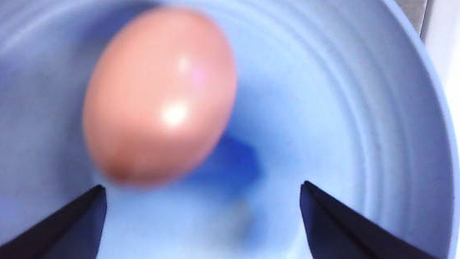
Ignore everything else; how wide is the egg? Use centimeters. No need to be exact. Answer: 6
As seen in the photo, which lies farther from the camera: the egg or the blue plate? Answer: blue plate
